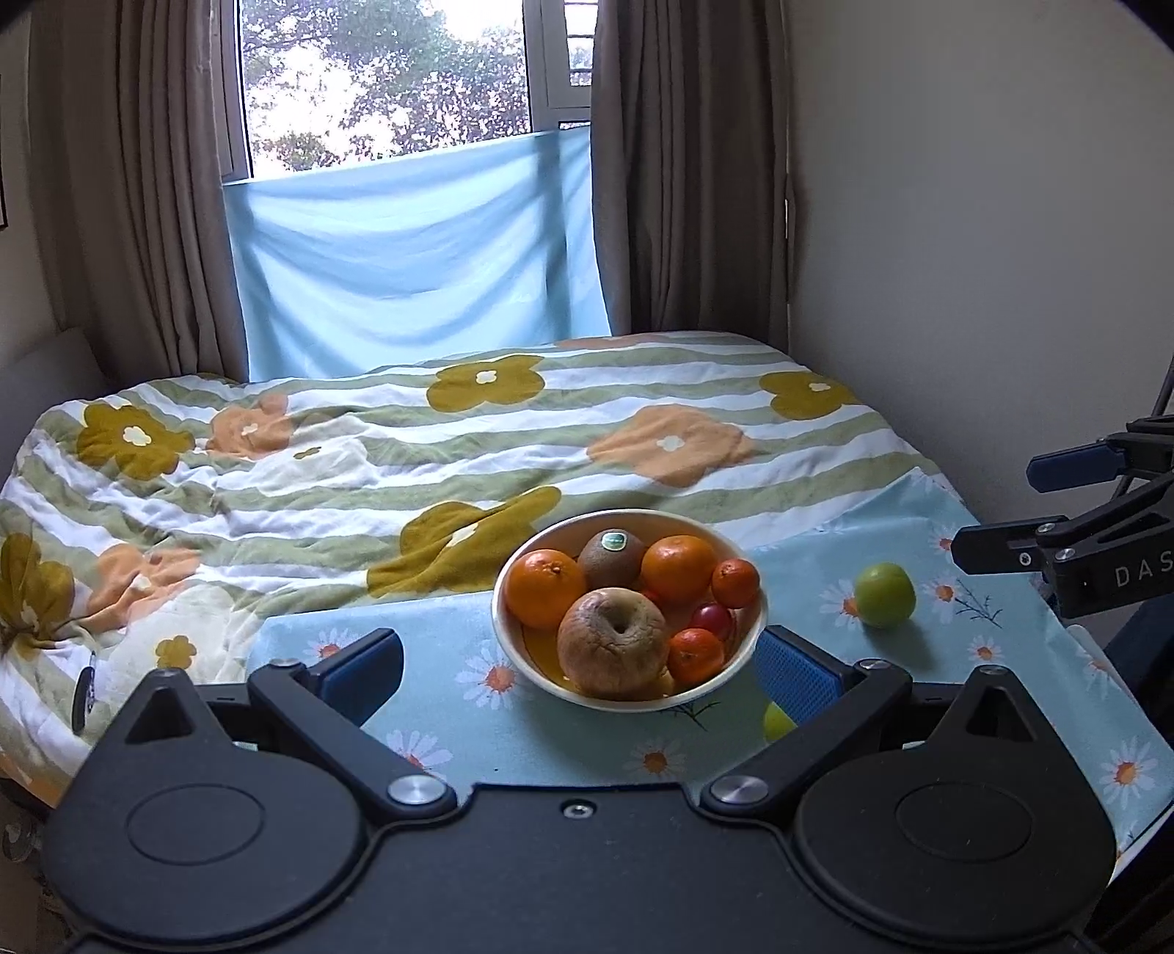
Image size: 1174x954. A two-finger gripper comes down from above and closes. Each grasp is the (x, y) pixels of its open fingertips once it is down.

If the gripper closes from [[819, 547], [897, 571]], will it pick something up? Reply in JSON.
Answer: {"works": false, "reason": "misses"}

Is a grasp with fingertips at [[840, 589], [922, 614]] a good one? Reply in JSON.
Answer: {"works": true}

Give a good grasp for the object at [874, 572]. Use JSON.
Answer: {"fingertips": [[830, 600], [929, 609]]}

